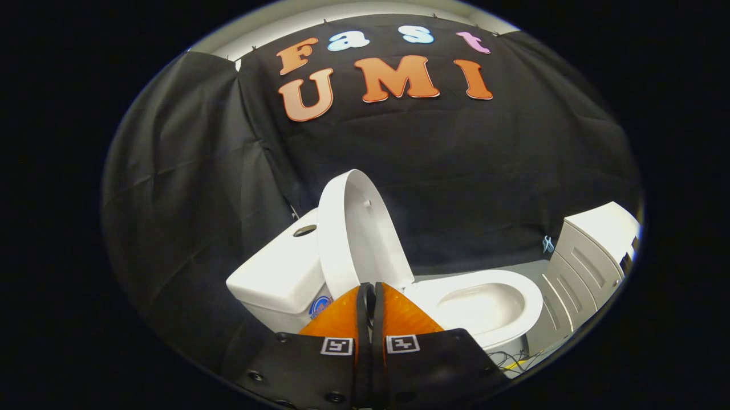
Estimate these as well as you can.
Estimate how far from the lens the surface at (455, 181) is. Answer in a sentence.
Answer: The surface at (455, 181) lies at roughly 91.8 cm from the camera.
I need to know if the surface at (304, 159) is closer than 70 cm to the camera. True or false?
Answer: false
How far does the wall cloth @ (456, 159) lie from the point of view of this shot? Answer in a sentence.
Answer: In camera coordinates, the wall cloth @ (456, 159) has a depth of 87.1 cm.
Find the depth of the surface at (409, 123). Answer in a sentence.
Answer: In camera coordinates, the surface at (409, 123) has a depth of 83.0 cm.
From the camera's point of view, is the surface at (471, 140) more than 200 cm away? True or false?
Answer: false
Kindly provide the distance between the surface at (379, 74) and the surface at (409, 123). Answer in a sentence.
Answer: The surface at (409, 123) lies at a distance from the surface at (379, 74) of about 37.0 cm.
What's the 3D distance the surface at (471, 140) to the wall cloth @ (456, 159)? Answer in a sentence.
Answer: Measured in 3D, the distance from the surface at (471, 140) to the wall cloth @ (456, 159) is 15.6 cm.
What distance is the surface at (235, 234) from the camera at? Answer in a sentence.
Answer: Seen from the camera, the surface at (235, 234) lies at a depth of 76.6 cm.
